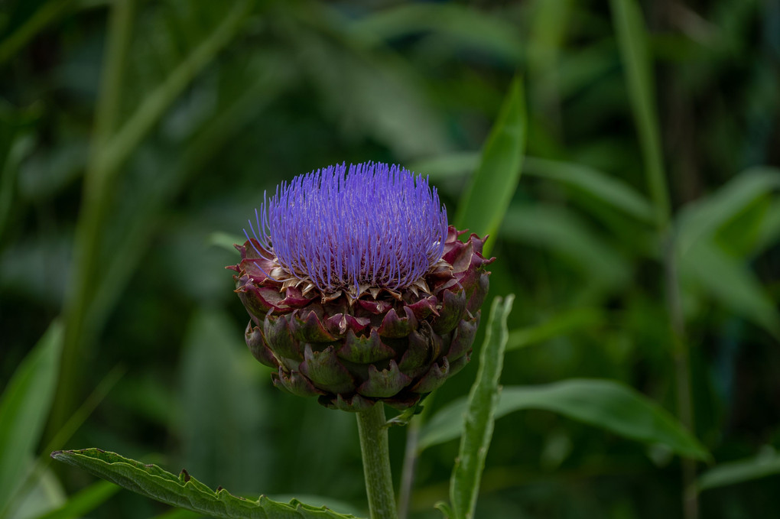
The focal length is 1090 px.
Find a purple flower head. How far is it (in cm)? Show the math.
Position in the image: (352, 229)
Edge pixels: (247, 235), (445, 223)
Span in pixels = sqrt((445 - 247)^2 + (235 - 223)^2) = 198 px
Physical span: about 7.3 cm
Distance from the camera = focal length * physical span / span in pixels = 1090 * 7.3 / 198 = 40.2 cm
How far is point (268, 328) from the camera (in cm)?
38.4
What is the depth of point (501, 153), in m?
0.48
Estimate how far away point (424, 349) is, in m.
0.38
